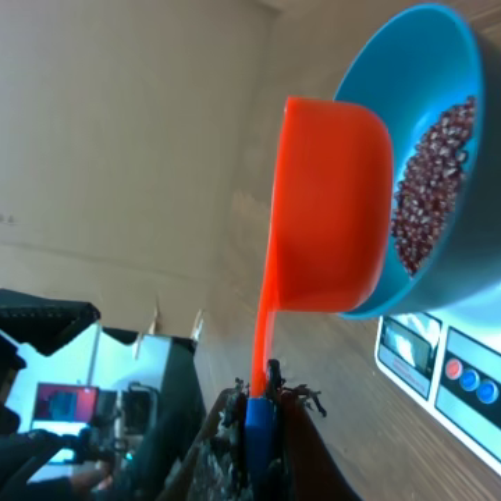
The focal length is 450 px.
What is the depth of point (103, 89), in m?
0.85
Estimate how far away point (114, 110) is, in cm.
86.5
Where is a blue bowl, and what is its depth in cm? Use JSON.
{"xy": [426, 64], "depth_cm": 27.0}
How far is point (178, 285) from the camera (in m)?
1.03
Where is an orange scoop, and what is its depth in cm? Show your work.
Pixel: (330, 203)
Opposite edges: (268, 246), (382, 260)
Size in the image = √((382 − 268)² + (260 − 246)²) = 115 px
Actual size ≈ 3.0 cm
Depth = focal length × actual size / size in the image = 450 × 3.0 / 115 = 11.7 cm
